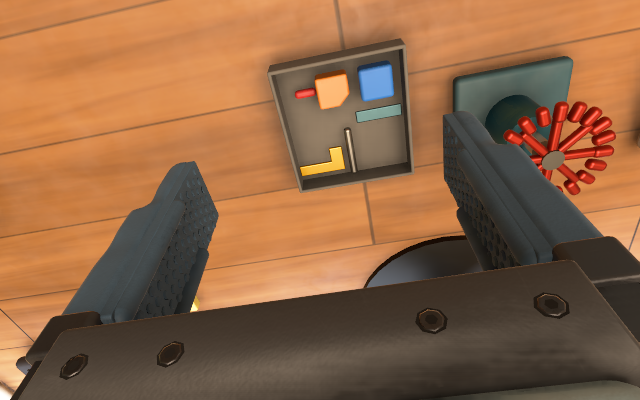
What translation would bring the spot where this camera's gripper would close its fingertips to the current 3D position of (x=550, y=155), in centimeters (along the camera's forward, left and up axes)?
(19.2, -20.7, 2.8)

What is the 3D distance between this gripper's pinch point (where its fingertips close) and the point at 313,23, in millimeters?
290

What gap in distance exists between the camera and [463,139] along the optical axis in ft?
0.401

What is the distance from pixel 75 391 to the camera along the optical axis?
6.2cm

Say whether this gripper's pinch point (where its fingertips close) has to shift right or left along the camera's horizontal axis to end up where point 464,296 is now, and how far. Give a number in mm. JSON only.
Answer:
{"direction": "right", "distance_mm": 23}

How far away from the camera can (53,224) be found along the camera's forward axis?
0.538 meters

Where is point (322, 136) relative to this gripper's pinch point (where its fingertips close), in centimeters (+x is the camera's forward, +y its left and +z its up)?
(30.0, -0.2, 6.3)

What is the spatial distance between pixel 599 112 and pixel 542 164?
59 millimetres

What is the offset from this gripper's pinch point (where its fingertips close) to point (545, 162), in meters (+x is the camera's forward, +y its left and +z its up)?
(0.196, -0.205, 0.022)

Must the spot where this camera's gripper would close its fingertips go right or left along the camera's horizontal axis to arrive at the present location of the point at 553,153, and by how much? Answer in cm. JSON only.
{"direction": "right", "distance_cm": 20.9}

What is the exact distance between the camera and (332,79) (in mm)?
394

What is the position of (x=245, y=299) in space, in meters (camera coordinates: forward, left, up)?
(0.630, 0.122, -0.163)

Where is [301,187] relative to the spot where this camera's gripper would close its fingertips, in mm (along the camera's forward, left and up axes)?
(313, 23, 3)

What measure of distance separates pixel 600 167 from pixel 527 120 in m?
0.093

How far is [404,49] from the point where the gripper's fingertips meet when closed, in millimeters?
270

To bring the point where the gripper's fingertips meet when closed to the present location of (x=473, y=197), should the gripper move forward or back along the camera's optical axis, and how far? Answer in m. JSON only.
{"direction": "back", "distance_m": 0.035}

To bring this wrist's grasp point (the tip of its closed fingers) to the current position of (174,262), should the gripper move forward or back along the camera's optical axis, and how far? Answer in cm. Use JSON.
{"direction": "back", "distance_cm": 3.1}

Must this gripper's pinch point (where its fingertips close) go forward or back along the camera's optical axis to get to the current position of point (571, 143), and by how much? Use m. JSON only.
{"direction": "forward", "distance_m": 0.188}

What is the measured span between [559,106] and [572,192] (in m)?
0.096

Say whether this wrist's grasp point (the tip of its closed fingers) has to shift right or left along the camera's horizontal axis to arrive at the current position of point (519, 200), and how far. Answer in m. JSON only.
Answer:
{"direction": "right", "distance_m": 0.047}
